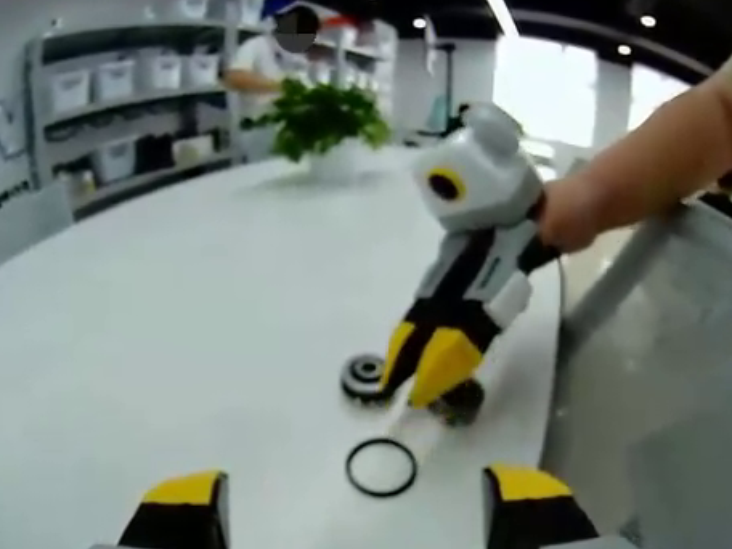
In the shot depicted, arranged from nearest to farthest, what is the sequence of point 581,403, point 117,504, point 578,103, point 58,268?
point 117,504 → point 581,403 → point 58,268 → point 578,103

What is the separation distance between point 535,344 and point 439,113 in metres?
2.03

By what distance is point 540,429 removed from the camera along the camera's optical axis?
0.21m

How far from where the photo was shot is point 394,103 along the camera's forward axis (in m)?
4.86

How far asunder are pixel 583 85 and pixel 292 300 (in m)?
5.56

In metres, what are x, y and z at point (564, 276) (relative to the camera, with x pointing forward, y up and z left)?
(0.446, 0.004, -0.294)

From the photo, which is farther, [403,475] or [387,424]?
[387,424]

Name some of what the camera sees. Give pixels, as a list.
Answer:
- loose black rubber ring [381,469]

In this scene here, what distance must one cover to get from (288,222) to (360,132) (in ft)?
1.26

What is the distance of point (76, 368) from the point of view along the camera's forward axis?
9.73 inches

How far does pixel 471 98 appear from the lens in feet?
15.28

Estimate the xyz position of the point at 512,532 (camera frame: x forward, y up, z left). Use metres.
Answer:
(0.060, -0.062, -0.038)

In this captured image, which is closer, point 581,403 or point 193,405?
point 193,405

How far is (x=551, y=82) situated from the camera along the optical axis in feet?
13.05

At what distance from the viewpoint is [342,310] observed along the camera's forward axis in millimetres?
354

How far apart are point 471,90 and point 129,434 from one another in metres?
5.65

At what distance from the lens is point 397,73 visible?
183.21 inches

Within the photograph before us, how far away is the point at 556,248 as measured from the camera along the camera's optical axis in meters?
0.23
